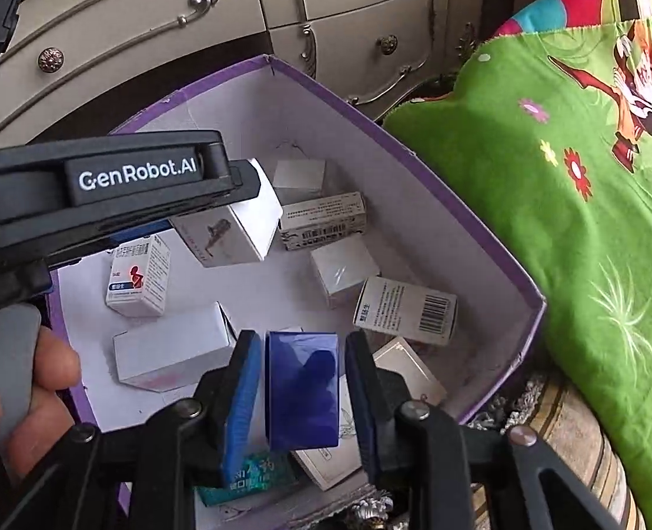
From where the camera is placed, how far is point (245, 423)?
8.4 cm

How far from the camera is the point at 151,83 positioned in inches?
12.87

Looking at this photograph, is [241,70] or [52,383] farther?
[241,70]

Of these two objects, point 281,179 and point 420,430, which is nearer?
point 420,430

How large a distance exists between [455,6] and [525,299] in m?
0.46

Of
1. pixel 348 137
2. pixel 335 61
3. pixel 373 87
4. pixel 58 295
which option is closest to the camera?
pixel 58 295

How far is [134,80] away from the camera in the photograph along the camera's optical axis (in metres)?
0.31

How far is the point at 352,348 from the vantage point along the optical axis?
0.355 ft

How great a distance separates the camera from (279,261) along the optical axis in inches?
12.27

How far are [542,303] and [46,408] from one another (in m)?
0.21

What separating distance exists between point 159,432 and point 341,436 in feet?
0.47

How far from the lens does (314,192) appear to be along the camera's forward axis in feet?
0.98

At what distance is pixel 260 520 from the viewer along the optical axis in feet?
0.53

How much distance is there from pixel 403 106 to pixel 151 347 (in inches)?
9.60

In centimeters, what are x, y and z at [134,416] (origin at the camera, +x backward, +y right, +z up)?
(-21.2, -13.2, -10.9)

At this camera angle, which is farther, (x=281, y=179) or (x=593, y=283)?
(x=281, y=179)

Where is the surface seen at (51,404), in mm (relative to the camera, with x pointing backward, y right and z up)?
(-79, -80, -43)

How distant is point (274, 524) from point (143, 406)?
0.15m

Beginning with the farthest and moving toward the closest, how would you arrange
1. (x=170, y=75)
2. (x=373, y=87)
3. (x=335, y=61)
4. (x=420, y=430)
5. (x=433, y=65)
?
(x=433, y=65) > (x=373, y=87) > (x=335, y=61) > (x=170, y=75) > (x=420, y=430)

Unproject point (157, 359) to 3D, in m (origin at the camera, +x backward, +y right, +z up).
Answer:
(-0.215, -0.111, -0.064)

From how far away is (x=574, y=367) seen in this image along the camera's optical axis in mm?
154

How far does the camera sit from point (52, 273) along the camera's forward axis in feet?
0.65

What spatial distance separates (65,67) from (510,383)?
0.46 meters
